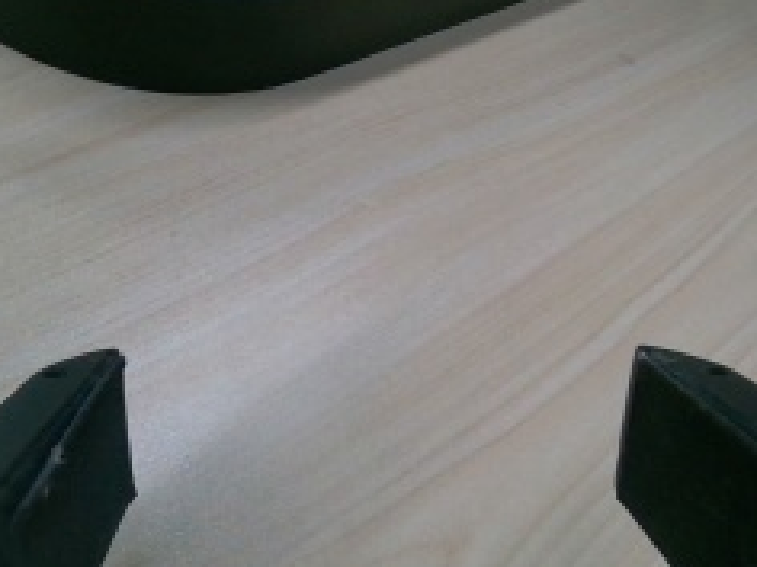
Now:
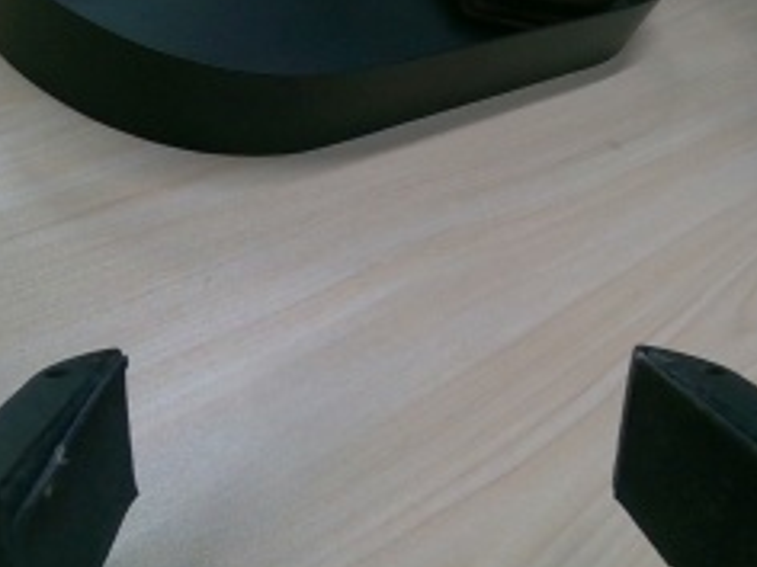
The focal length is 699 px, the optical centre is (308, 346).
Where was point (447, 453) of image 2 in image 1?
[444, 410]
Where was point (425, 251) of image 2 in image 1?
[416, 189]
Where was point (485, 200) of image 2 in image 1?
[484, 128]
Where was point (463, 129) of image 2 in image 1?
[457, 51]
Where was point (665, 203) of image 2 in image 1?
[685, 121]
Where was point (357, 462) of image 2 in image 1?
[344, 426]
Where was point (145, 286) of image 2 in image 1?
[105, 244]
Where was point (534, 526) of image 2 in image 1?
[541, 486]
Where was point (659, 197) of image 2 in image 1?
[678, 115]
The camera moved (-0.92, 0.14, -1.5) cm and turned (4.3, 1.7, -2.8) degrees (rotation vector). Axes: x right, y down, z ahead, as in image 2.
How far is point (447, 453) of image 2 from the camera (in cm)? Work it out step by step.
Same point in image 1: (444, 410)
Lens distortion: small
Corrected for the turn = (444, 410) rotated by (-4.3, -1.7, 2.8) degrees = (419, 469)
Disparity in x = 419 - 447 = -28 px
Pixels from centre = 419 - 308 = 111 px
Depth = (focal length × move right - pixels from centre × move ahead) / disparity = (699 × (-0.92) - 111 × (-1.5)) / (-28) = (-643.08 - (-166.5)) / (-28) = -476.58 / (-28) = 17.0 cm
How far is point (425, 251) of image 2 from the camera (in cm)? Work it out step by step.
Same point in image 1: (416, 189)
Lens distortion: small
Corrected for the turn = (416, 189) rotated by (-4.3, -1.7, 2.8) degrees = (400, 249)
Disparity in x = 400 - 425 = -25 px
Pixels from centre = 400 - 308 = 92 px
Depth = (focal length × move right - pixels from centre × move ahead) / disparity = (699 × (-0.92) - 92 × (-1.5)) / (-25) = (-643.08 - (-138)) / (-25) = -505.08 / (-25) = 20.2 cm
